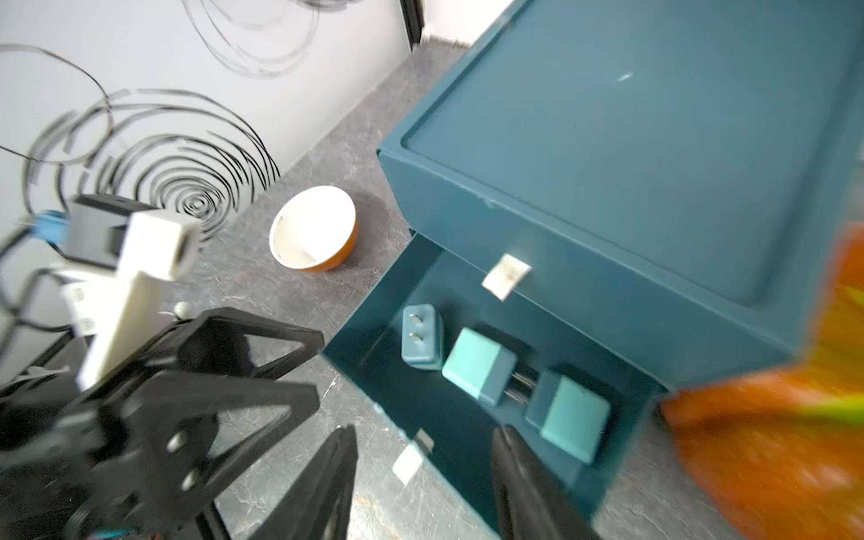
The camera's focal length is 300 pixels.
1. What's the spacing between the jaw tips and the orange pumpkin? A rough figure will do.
21 cm
